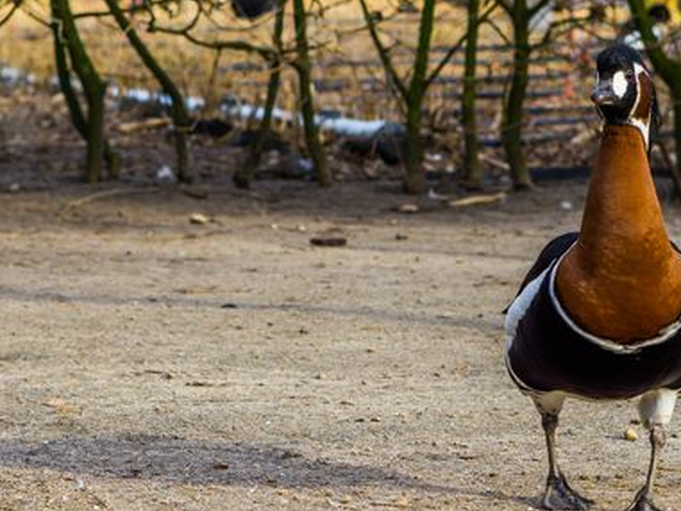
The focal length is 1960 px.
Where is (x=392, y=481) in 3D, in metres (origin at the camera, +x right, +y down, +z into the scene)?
(0.16, 0.70, 6.05)

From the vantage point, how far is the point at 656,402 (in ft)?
18.6

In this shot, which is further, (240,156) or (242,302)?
(240,156)

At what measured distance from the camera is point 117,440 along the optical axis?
6.58 m

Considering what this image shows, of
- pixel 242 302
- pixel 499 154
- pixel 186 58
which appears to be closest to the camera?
pixel 242 302

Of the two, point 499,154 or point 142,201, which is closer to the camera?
point 142,201

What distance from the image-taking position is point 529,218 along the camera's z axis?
42.4ft

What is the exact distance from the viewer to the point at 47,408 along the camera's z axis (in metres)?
7.12

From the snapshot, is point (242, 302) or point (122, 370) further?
point (242, 302)

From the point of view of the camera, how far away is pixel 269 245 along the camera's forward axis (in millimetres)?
11707

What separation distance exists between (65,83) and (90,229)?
1.86 m

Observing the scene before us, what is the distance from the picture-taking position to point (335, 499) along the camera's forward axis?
5801 millimetres

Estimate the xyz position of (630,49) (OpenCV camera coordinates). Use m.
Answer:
(0.78, -0.56, 5.27)

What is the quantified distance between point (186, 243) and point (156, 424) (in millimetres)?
4996

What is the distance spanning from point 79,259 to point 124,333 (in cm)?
242

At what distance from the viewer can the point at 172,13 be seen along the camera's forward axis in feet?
40.7

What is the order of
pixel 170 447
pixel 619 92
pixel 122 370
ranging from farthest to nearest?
pixel 122 370 → pixel 170 447 → pixel 619 92

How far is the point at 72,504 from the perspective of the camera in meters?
5.70

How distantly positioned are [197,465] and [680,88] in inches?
309

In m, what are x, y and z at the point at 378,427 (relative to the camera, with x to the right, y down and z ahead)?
(0.13, 0.60, 6.82)

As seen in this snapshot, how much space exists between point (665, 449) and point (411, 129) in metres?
7.29

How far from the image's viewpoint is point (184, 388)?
7502mm

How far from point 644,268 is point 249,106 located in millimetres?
12341
